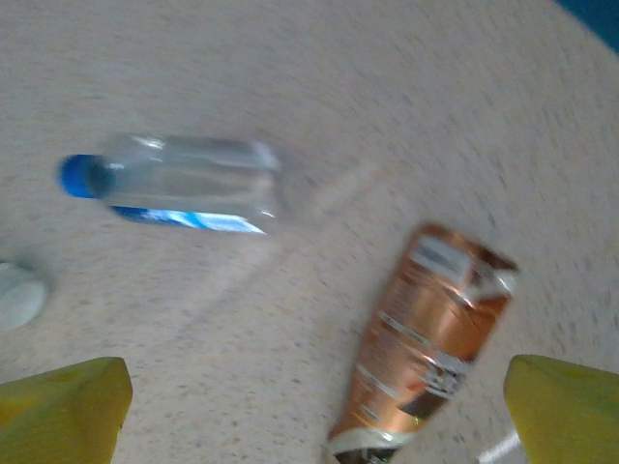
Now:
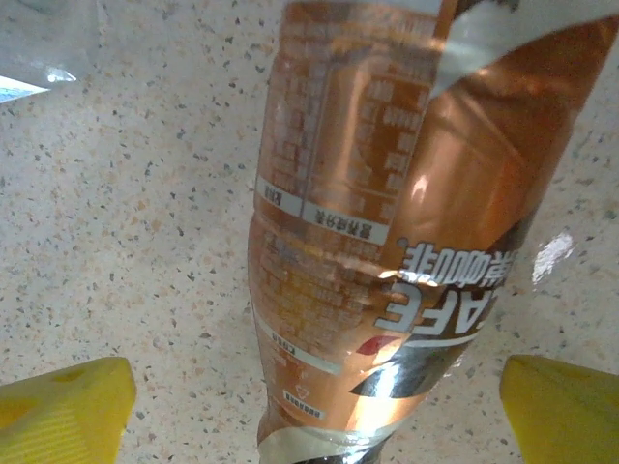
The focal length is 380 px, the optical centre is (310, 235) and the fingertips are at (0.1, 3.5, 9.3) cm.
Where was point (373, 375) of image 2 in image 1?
[409, 400]
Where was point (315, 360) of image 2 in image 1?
[386, 388]
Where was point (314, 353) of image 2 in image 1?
[387, 385]
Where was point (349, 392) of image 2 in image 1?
[396, 407]
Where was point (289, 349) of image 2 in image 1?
[375, 382]
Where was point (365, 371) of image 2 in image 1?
[406, 397]
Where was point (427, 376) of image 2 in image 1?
[429, 409]
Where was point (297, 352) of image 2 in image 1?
[378, 383]
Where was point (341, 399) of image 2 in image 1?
[391, 410]
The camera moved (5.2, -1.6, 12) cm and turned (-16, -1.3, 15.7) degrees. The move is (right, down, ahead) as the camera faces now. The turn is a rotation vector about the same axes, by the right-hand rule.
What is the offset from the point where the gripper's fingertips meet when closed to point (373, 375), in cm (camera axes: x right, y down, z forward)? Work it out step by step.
Same point in image 1: (409, 400)
Lens distortion: small
Without the rotation = (409, 400) rotated by (16, 1.3, -15.7) degrees = (436, 256)
Shift in y = 256 - 375 = -119 px
Pixels from centre = 256 - 235 = 21 px
Depth = (focal length * move down - pixels from centre * move ahead) / shift = (380 * (-1.6) - 21 * 12) / (-119) = (-608 - 252) / (-119) = -860 / (-119) = 7.2 cm
Right of the camera = (x - centre x) * depth / focal length = (373 - 310) * 7.2 / 380 = 1.2 cm
Down from the camera = (y - centre y) * depth / focal length = (375 - 235) * 7.2 / 380 = 2.7 cm
Offset = (right, down, depth) - fingertips = (1.2, 2.7, 7.2) - (0.1, 3.5, 9.3) = (1.1, -0.8, -2.1) cm
Would closing now pinch that exact spot? maybe
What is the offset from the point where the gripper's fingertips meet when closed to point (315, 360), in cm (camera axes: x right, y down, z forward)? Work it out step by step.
Same point in image 1: (386, 388)
Lens distortion: small
Without the rotation = (386, 388) rotated by (16, 1.3, -15.7) degrees = (413, 251)
Shift in y = 251 - 360 = -109 px
Pixels from centre = 251 - 235 = 16 px
Depth = (focal length * move down - pixels from centre * move ahead) / shift = (380 * (-1.6) - 16 * 12) / (-109) = (-608 - 192) / (-109) = -800 / (-109) = 7.3 cm
Right of the camera = (x - centre x) * depth / focal length = (315 - 310) * 7.3 / 380 = 0.1 cm
Down from the camera = (y - centre y) * depth / focal length = (360 - 235) * 7.3 / 380 = 2.4 cm
Offset = (right, down, depth) - fingertips = (0.1, 2.4, 7.3) - (0.1, 3.5, 9.3) = (0.0, -1.1, -2.0) cm
Would closing now pinch that exact spot? no
